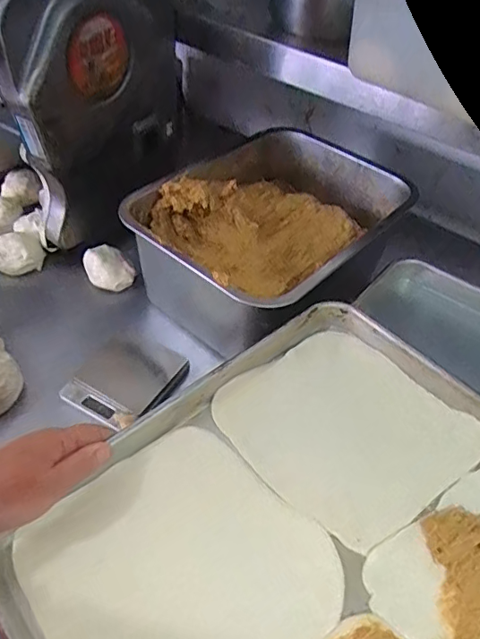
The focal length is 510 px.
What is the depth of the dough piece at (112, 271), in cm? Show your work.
Edges: (84, 269), (135, 269)
Physical size ≈ 7.5 cm
Apparent size = 135 - 84 = 51 px
Distance from the camera = focal length · physical size / apparent size = 510 · 7.5 / 51 = 75.0 cm
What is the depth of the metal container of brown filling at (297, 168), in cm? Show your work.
Edges: (152, 304), (409, 182)
Physical size ≈ 40.3 cm
Apparent size = √((409 - 152)² + (304 - 182)²) = 284 px
Distance from the camera = focal length · physical size / apparent size = 510 · 40.3 / 284 = 72.4 cm
